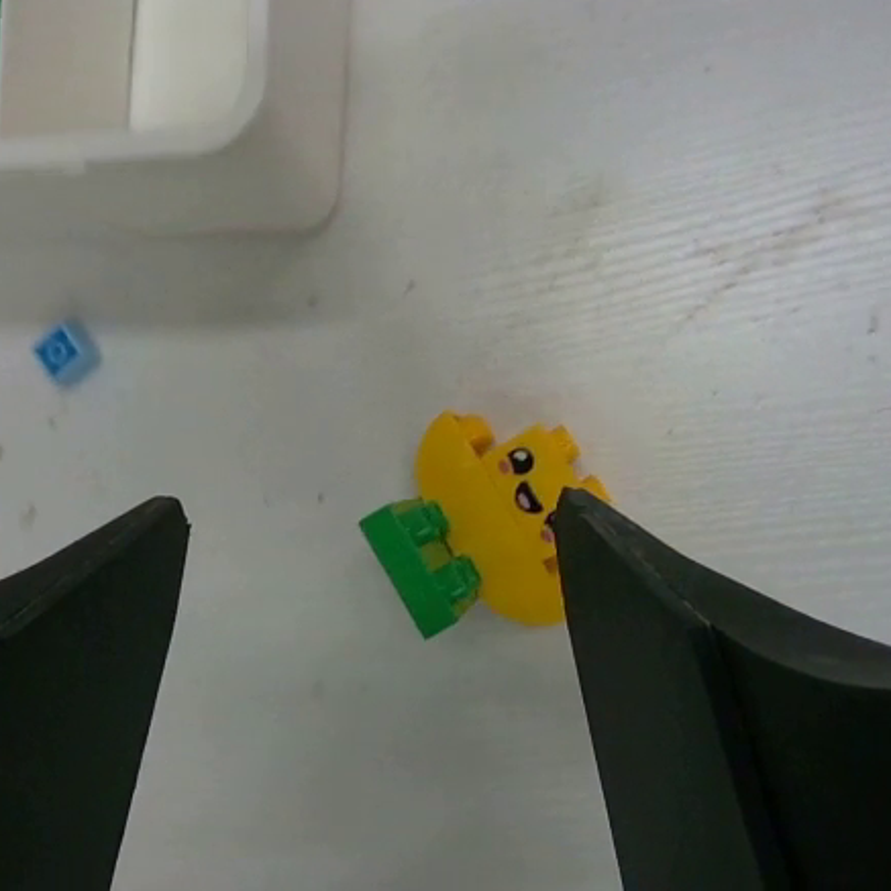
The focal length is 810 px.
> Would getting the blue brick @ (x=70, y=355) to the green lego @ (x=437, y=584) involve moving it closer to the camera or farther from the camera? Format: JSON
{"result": "closer"}
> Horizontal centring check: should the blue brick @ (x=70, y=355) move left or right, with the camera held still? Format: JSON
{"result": "right"}
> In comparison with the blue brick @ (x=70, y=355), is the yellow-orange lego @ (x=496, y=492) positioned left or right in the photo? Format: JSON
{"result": "right"}
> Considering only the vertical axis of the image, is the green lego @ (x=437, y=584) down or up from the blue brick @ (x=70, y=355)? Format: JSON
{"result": "down"}
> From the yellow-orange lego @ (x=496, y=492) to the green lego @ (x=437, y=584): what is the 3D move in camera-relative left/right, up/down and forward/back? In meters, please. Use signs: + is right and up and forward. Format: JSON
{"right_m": -0.017, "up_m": -0.018, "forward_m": -0.028}
